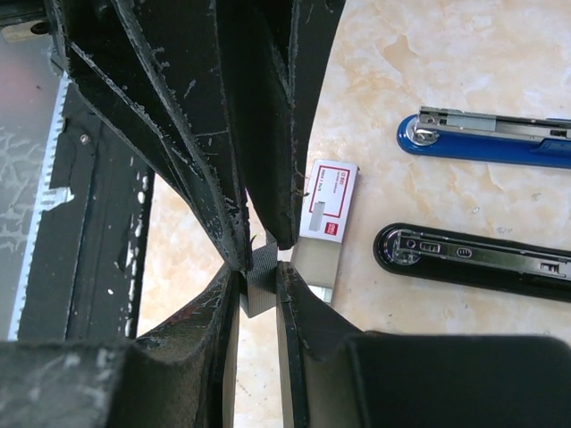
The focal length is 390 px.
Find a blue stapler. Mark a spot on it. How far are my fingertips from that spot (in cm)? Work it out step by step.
Where the fingertips would meet: at (261, 269), depth ≈ 14.9 cm
Blue stapler: at (567, 144), depth ≈ 28.4 cm
Ahead = object depth − fingertip depth = 28.4 − 14.9 = 13.5 cm
Right of the fingertips ≈ 22.4 cm
Down from the fingertips ≈ -7.4 cm
Total distance = √(ahead² + right² + down²) = √(13.5² + 22.4² + (-7.4)²) = 27.2 cm
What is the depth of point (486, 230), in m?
0.305
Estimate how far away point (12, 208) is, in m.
0.409
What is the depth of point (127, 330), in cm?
34.8
